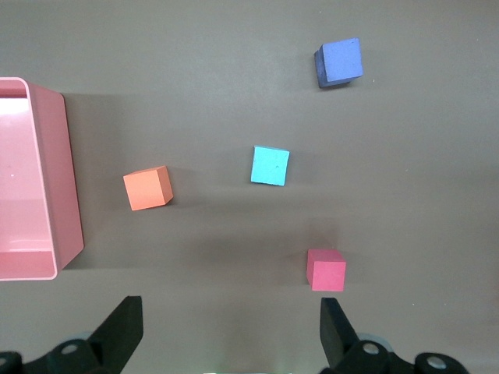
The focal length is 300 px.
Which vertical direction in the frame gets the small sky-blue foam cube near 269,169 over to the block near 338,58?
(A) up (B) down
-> (A)
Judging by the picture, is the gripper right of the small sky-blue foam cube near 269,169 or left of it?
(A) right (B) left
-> (B)
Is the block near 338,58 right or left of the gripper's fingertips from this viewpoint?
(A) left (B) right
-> (B)
